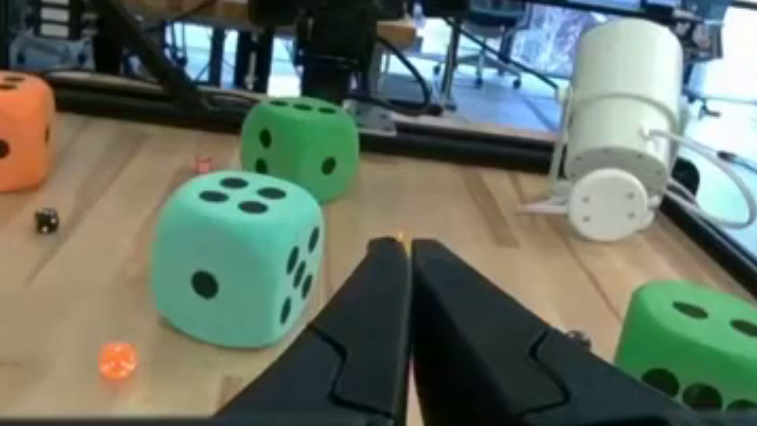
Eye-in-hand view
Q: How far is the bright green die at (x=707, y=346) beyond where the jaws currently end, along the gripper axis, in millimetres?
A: Ignoring sideways offset, the bright green die at (x=707, y=346) is ahead of the fingertips along the gripper's axis by 173 millimetres.
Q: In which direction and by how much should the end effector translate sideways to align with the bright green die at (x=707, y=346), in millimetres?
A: The off-center distance of the bright green die at (x=707, y=346) from the gripper centerline is 151 millimetres right.
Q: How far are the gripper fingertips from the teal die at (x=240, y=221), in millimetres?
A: The Euclidean distance from the gripper fingertips to the teal die at (x=240, y=221) is 275 millimetres.
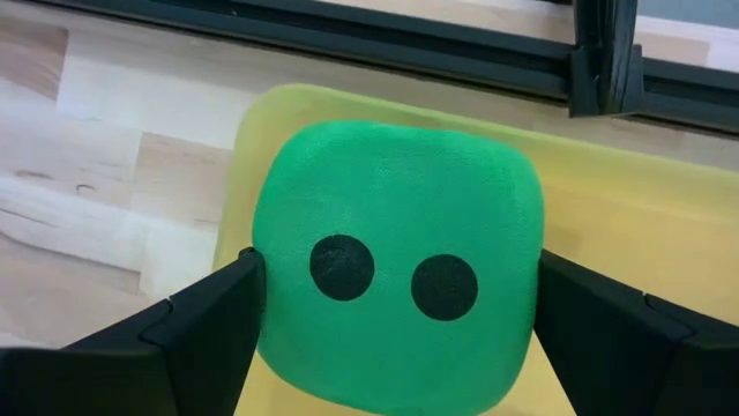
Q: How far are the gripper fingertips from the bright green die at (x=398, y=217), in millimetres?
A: The Euclidean distance from the gripper fingertips to the bright green die is 20 millimetres.
